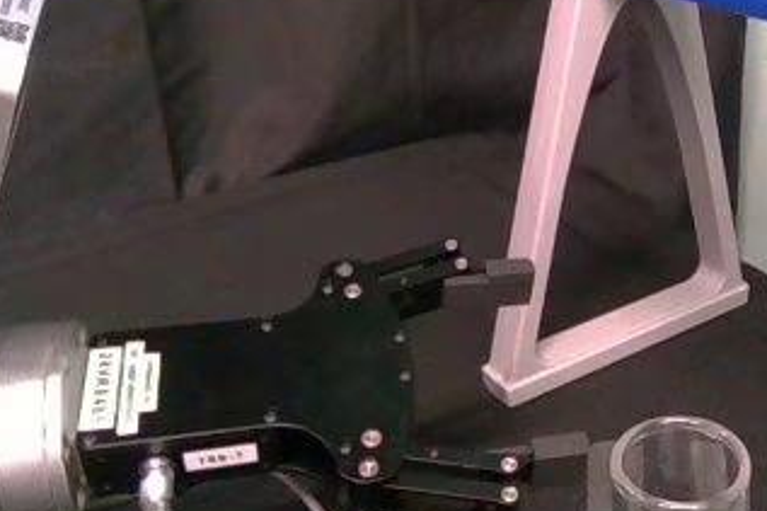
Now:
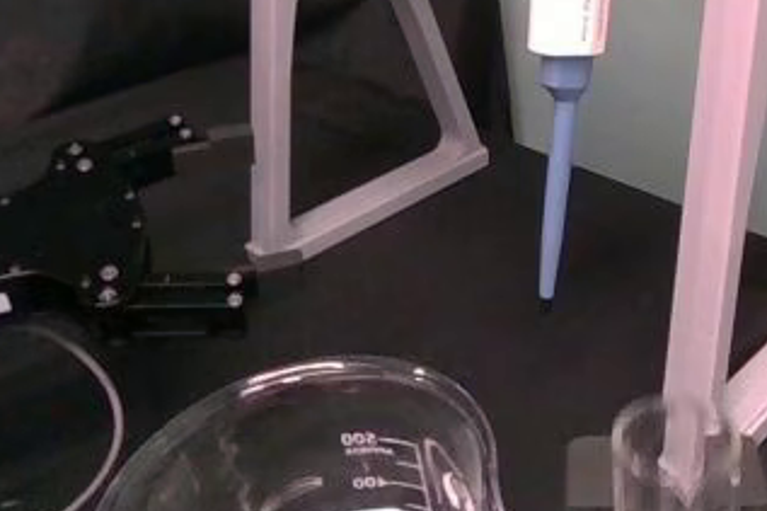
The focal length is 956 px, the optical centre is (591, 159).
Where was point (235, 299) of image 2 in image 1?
[511, 493]
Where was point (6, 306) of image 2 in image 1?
[253, 456]
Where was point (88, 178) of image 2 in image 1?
[355, 307]
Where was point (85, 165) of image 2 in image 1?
[354, 292]
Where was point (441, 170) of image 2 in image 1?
[698, 305]
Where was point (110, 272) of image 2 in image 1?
[372, 438]
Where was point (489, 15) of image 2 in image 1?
[729, 116]
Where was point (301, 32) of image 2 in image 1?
hidden
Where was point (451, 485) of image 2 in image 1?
out of view
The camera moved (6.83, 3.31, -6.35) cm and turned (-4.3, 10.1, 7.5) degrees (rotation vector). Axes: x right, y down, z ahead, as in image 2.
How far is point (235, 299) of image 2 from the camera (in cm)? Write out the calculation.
Same point in image 1: (511, 493)
Lens distortion: small
With the camera's turn undone = (511, 493) rotated by (4.3, -10.1, -7.5) degrees = (382, 441)
Parallax in x = 382 - 235 = 147 px
Pixels from centre = 382 - 591 = -209 px
Depth = (focal length × move right - pixels from centre × move ahead) / parallax = (956 × 6.83 - (-209) × (-6.35)) / 147 = (6529.48 - 1327.15) / 147 = 5202.33 / 147 = 35.4 cm
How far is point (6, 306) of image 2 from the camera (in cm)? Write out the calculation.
Same point in image 1: (253, 456)
Lens distortion: small
With the camera's turn undone = (253, 456) rotated by (4.3, -10.1, -7.5) degrees = (101, 454)
Parallax in y = 454 - 306 = 148 px
Pixels from centre = 454 - 159 = 295 px
Depth = (focal length × move down - pixels from centre × move ahead) / parallax = (956 × 3.31 - 295 × (-6.35)) / 148 = (3164.36 - (-1873.25)) / 148 = 5037.61 / 148 = 34.0 cm
